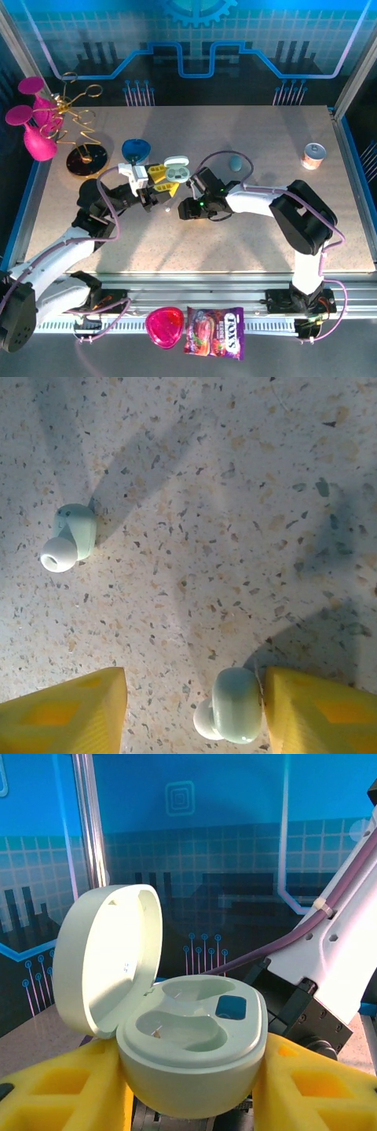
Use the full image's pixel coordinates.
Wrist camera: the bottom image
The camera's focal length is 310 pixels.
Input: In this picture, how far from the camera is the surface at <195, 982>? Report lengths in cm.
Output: 10.7 cm.
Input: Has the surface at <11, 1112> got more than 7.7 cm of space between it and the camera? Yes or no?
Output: No.
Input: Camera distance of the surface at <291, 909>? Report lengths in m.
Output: 0.716 m.
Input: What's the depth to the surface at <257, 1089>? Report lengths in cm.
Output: 7.9 cm.
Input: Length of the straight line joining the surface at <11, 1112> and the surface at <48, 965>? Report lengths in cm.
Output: 76.3 cm.
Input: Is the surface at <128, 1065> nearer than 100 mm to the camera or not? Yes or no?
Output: Yes.
